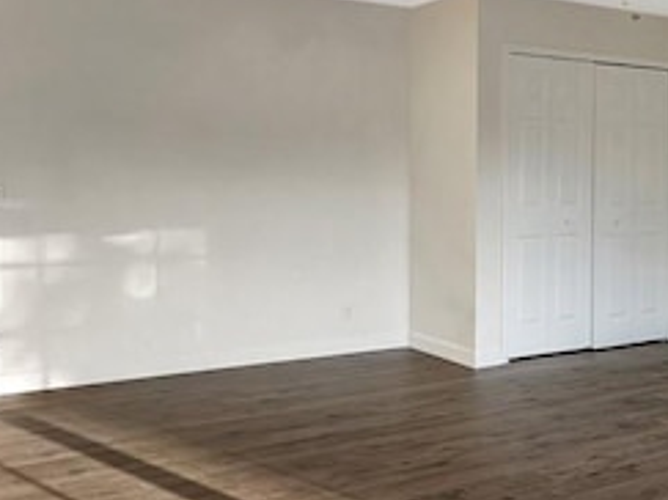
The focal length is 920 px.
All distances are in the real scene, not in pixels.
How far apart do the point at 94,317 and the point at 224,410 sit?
1.21 m

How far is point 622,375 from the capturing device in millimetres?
5819

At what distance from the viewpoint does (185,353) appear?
6257 mm

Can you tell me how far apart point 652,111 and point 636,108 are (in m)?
0.17

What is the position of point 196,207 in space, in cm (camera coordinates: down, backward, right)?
(-28, -618, -84)

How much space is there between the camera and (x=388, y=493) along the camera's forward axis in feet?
12.6

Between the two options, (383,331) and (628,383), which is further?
(383,331)

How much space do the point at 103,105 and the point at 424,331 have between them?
262 centimetres

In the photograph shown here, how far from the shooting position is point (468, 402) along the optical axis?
17.2 ft

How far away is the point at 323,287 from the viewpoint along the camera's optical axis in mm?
6598

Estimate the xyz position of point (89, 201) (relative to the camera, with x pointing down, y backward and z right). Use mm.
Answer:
(-299, -5913, -1421)

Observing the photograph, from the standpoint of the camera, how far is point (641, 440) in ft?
14.4

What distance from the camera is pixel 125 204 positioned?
6.00 meters

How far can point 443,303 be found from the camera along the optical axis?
21.2 ft

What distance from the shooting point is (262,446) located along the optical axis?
4.58 meters

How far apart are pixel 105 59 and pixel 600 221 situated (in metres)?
3.49

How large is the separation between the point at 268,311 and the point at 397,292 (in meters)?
0.98

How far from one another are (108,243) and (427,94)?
2.33m

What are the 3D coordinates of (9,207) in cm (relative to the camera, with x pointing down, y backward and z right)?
(-26, -573, -180)
